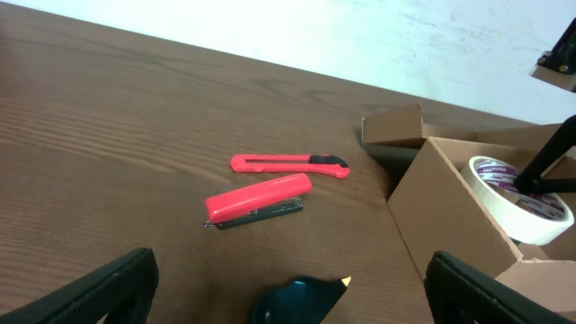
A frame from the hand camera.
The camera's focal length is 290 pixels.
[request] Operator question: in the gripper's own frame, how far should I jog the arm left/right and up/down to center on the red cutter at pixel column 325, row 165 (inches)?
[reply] right by 1.7 / down by 3.5
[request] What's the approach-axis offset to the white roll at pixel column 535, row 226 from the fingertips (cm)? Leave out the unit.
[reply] 12.2
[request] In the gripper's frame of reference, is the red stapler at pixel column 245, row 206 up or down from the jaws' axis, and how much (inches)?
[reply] down by 3.1
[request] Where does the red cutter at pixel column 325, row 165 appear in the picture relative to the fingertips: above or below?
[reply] above
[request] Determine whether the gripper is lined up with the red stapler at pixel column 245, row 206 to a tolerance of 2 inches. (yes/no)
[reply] no
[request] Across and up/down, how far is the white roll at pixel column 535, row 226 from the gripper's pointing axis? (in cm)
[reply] right by 20.3 / down by 8.1
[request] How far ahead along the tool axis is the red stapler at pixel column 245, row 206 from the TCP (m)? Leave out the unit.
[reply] 0.149
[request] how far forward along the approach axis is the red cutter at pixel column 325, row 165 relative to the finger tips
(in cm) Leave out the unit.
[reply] 25.2
